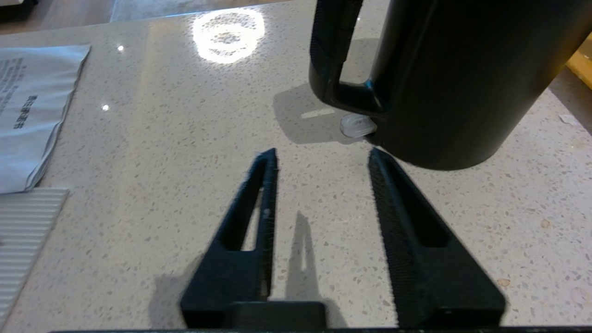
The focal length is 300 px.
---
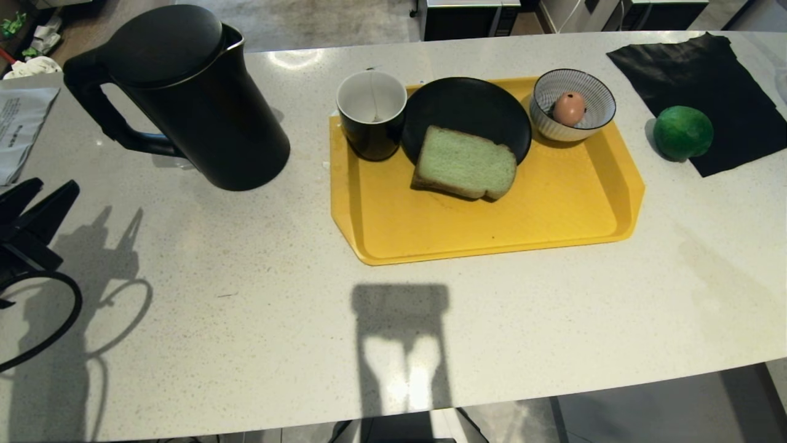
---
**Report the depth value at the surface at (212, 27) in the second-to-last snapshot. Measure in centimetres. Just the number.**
37.6

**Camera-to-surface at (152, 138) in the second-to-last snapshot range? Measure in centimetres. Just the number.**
29.2

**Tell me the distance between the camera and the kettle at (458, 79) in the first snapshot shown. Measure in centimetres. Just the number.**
18.8

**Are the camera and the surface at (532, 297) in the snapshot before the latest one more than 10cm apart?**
Yes

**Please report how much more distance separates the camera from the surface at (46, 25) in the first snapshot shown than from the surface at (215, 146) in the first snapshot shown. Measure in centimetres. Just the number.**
154.9

